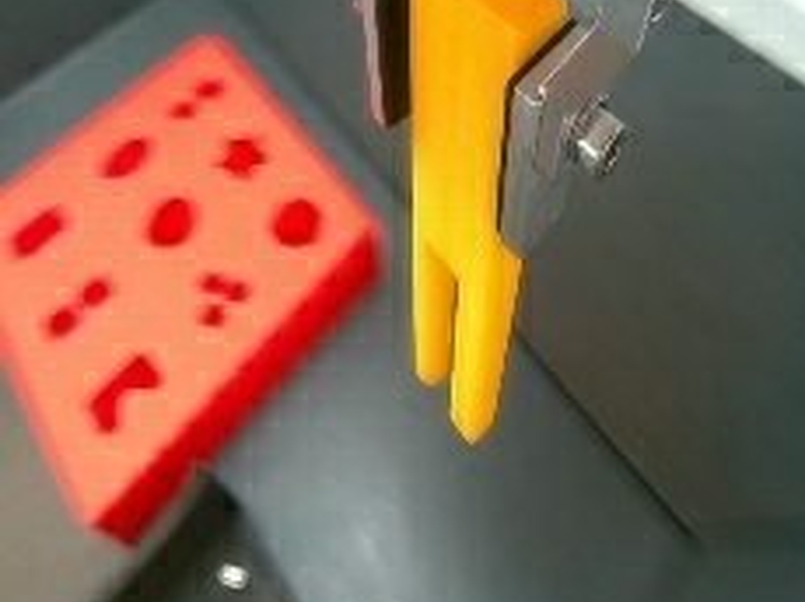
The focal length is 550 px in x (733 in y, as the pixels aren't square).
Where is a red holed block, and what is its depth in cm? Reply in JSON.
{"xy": [162, 267], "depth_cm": 39.0}
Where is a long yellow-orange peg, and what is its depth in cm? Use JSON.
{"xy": [477, 15], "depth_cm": 11.2}
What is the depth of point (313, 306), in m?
0.390
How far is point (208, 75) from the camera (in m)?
0.470
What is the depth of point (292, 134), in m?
0.439
